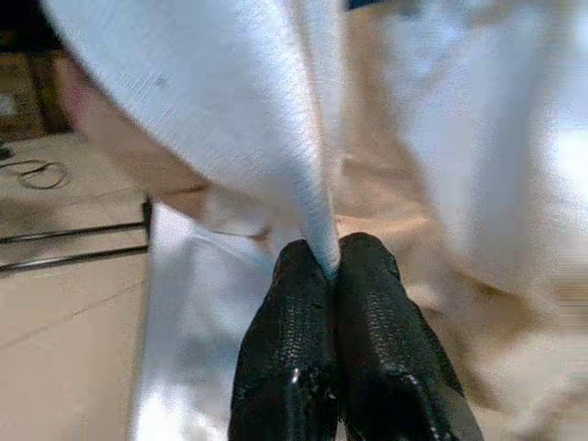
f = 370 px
Prompt: camera to the shirt at [240, 120] distance pls
(in inches) Tell me briefly.
Response: Roughly 2.8 inches from the viewpoint.

Prompt: How far does the surface at [193, 143] lie from the point of view of this shot? (in inches) Tell me briefly.
Response: Maybe 3.1 inches.

Prompt: How far does the surface at [179, 137] lie from the point of view of this shot? (in inches) Tell me briefly.
Response: I'd estimate 3.1 inches.

